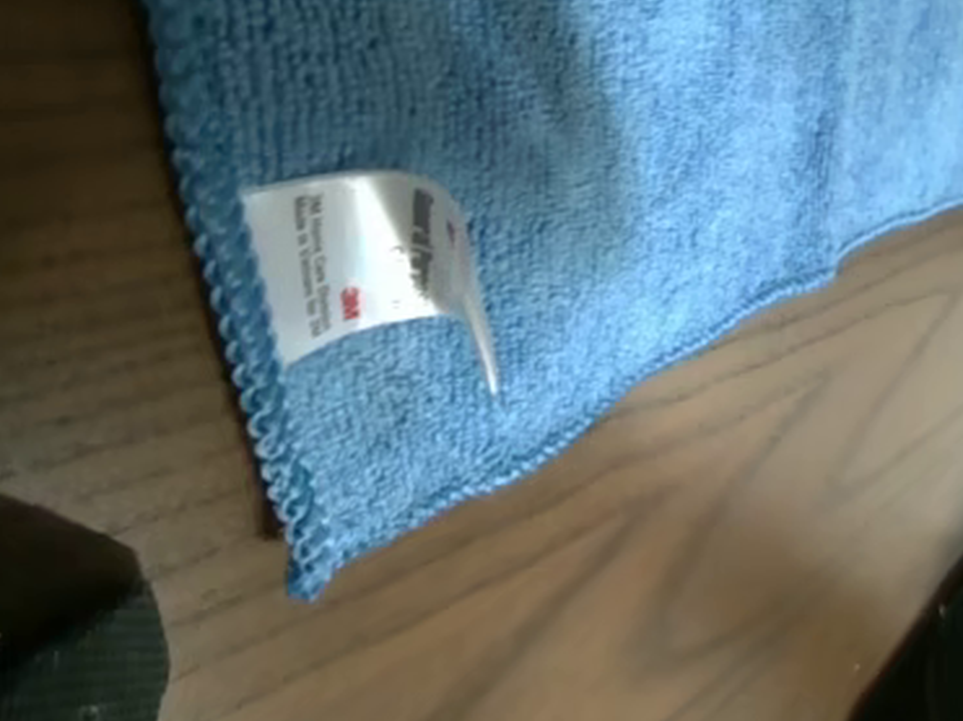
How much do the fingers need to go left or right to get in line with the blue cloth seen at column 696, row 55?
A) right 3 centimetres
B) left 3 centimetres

A

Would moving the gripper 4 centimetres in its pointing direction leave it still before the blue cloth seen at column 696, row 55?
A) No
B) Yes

B

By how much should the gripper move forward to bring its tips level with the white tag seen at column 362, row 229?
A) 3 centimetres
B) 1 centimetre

A

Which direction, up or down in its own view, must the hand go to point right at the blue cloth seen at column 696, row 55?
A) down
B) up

B

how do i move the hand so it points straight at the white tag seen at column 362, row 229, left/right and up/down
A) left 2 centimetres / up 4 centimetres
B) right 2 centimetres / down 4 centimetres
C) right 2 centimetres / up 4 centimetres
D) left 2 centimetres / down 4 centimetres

A

